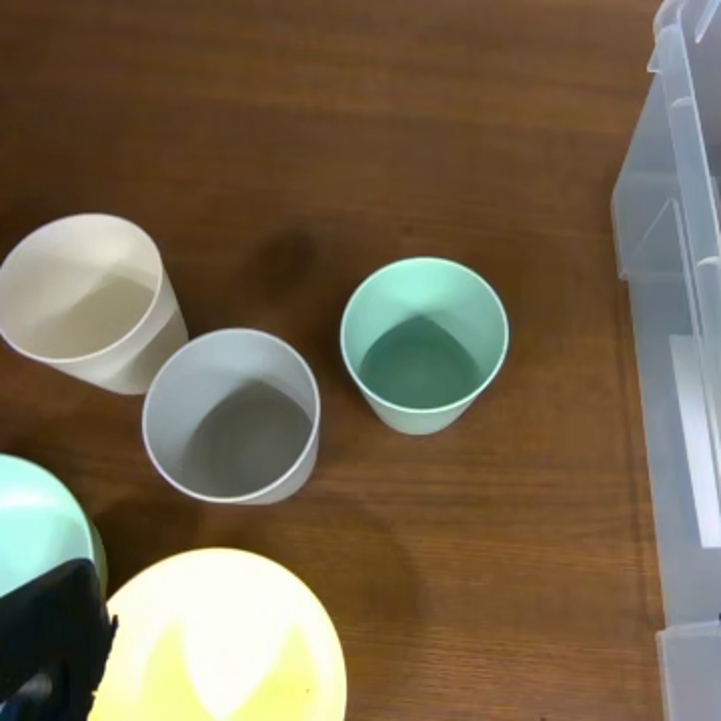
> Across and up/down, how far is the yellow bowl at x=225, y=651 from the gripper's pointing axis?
Left 3.9 inches, then down 7.9 inches.
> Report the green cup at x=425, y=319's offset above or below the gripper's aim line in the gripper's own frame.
Down 2.6 inches.
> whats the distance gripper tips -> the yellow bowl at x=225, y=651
10.7 inches.
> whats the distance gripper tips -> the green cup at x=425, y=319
10.8 inches.
